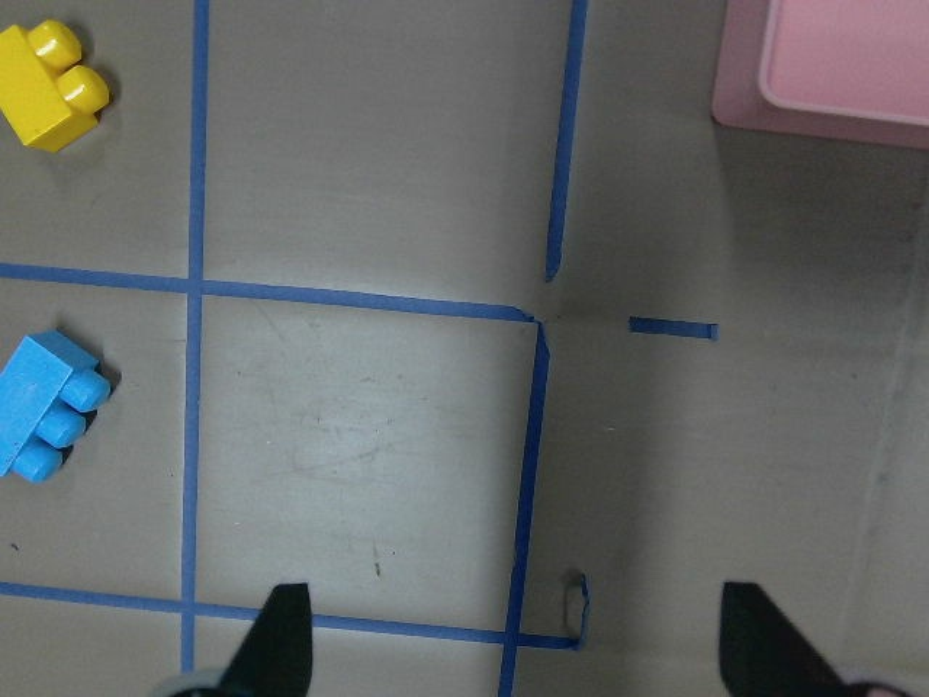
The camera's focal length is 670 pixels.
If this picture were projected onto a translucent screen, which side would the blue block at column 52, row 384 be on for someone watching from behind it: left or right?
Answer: right
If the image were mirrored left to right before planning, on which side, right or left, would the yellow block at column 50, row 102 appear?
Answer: right
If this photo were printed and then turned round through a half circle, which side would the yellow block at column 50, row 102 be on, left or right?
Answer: right
